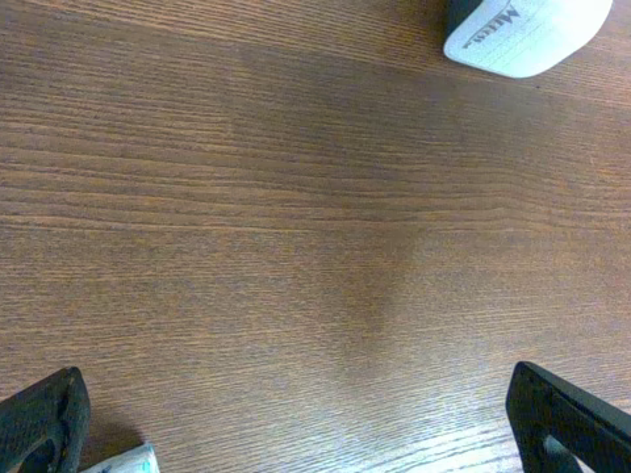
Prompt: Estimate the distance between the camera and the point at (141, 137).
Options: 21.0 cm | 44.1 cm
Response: 21.0 cm

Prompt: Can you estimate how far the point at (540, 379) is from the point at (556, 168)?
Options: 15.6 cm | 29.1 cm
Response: 29.1 cm

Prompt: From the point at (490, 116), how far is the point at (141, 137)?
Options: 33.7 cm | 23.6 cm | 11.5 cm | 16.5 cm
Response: 23.6 cm

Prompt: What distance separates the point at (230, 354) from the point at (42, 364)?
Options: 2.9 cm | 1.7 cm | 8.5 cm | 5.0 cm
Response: 8.5 cm

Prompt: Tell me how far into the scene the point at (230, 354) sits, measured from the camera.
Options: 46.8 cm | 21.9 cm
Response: 21.9 cm

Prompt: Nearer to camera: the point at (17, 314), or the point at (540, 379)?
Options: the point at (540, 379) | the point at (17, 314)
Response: the point at (540, 379)

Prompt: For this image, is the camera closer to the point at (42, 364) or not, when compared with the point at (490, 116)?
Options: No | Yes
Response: Yes

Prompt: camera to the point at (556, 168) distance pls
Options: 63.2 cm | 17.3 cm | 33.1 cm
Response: 33.1 cm

